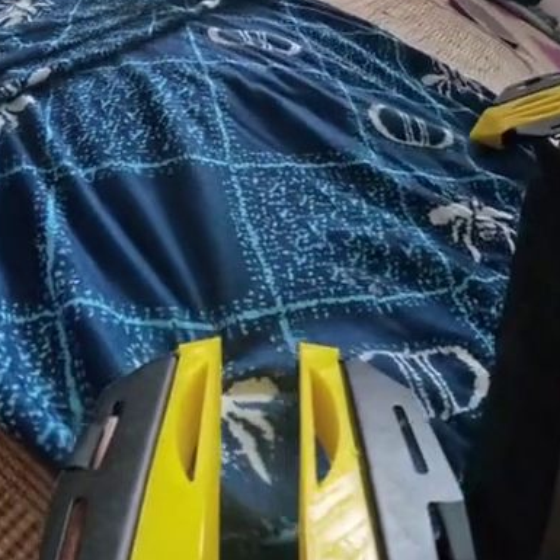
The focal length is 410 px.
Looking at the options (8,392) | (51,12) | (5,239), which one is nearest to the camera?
(8,392)

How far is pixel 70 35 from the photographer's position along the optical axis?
1.072 ft

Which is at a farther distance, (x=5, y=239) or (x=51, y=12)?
(x=51, y=12)

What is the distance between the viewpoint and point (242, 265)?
242mm

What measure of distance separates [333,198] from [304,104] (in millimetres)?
113

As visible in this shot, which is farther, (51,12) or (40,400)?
(51,12)

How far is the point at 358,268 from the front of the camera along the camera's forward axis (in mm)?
268

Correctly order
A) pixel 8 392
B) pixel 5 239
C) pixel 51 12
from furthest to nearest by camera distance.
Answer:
pixel 51 12 → pixel 5 239 → pixel 8 392

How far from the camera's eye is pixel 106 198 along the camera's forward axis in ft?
0.80

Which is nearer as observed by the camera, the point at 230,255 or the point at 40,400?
the point at 40,400

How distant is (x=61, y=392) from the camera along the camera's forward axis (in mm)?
175

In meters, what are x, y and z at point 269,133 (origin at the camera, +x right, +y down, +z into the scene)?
(-0.008, -0.118, 0.321)

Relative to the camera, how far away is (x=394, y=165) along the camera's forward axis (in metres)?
0.35

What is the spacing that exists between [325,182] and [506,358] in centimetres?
18.4

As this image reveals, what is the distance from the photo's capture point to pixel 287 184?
29.6 cm

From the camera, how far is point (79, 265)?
0.700ft

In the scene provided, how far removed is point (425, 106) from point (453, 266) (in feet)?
0.75

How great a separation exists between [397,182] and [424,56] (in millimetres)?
289

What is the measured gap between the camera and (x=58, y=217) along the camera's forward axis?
227 mm

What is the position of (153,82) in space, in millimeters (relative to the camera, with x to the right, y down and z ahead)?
(-101, -165, 310)

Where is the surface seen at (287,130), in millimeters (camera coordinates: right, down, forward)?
(6, -124, 329)

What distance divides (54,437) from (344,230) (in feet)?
0.72

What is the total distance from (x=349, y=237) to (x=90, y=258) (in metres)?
0.17
